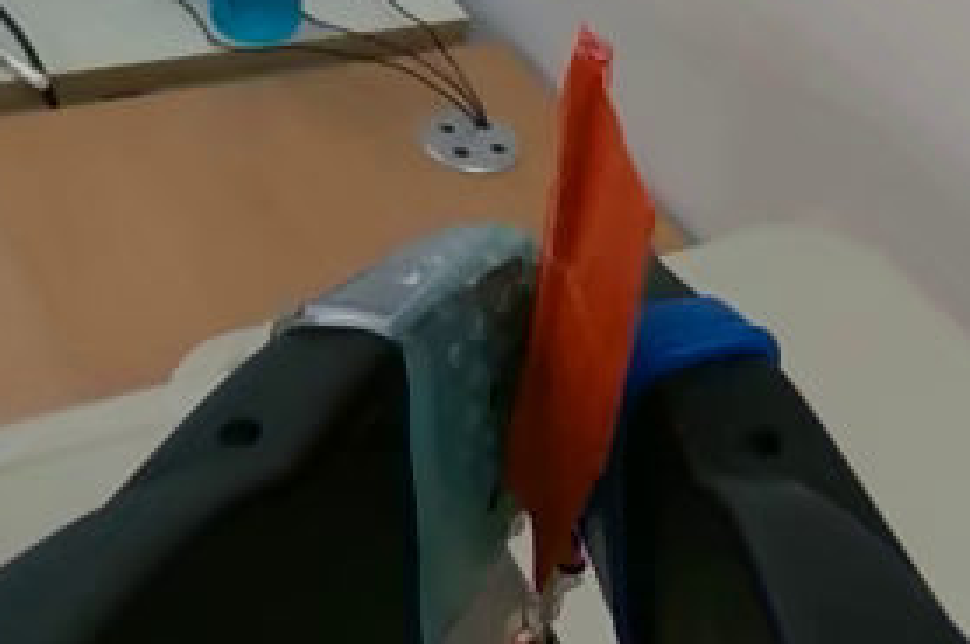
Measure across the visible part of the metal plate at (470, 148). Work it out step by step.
Real size ~ 7.4 cm
Opposite edges: (421, 136), (518, 153)
Size in pixels = sqrt((518 - 421)**2 + (153 - 136)**2) = 98 px
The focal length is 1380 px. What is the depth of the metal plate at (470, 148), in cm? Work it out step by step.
Depth = focal length * real size / size in pixels = 1380 * 7.4 / 98 = 104.2 cm
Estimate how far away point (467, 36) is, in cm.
118.5
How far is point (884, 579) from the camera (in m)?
0.076
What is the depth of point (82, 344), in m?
0.808
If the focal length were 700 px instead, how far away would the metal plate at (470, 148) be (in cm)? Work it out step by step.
Depth = focal length * real size / size in pixels = 700 * 7.4 / 98 = 52.9 cm
